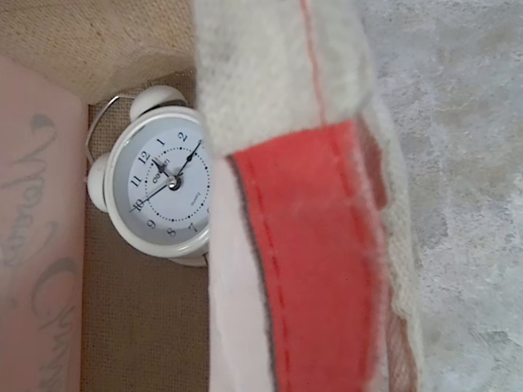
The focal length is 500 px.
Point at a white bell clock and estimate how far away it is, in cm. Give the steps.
Position in the image: (150, 185)
Opposite edges: (144, 253), (157, 86)
Size in the image = sqrt((157 - 144)^2 + (253 - 86)^2) = 168 px
Physical size: about 8.9 cm
Distance from the camera = focal length * physical size / size in the image = 500 * 8.9 / 168 = 26.5 cm
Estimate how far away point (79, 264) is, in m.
0.316
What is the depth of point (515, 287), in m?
0.288
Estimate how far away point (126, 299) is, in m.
0.312
